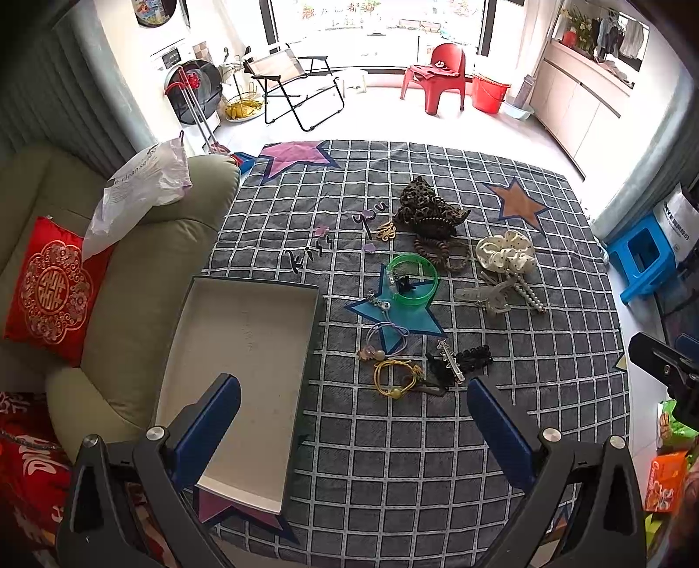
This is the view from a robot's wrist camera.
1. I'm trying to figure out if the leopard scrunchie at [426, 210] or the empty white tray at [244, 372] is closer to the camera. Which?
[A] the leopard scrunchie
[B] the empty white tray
[B] the empty white tray
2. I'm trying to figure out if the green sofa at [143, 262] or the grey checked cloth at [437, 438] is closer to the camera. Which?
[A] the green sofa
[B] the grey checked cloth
[B] the grey checked cloth
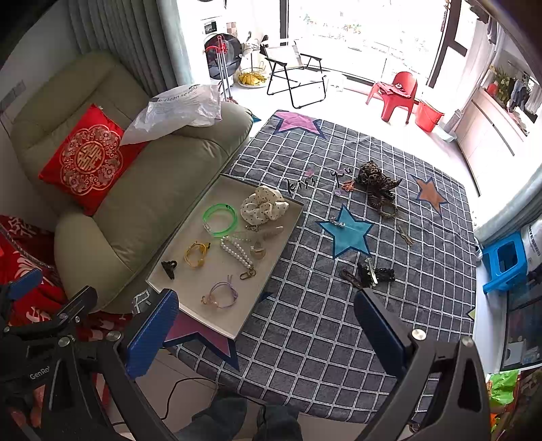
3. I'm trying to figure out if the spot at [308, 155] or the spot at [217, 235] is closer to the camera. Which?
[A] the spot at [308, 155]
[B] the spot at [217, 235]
[B] the spot at [217, 235]
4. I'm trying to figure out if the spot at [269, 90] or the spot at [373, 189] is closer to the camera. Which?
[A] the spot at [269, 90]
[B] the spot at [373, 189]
[B] the spot at [373, 189]
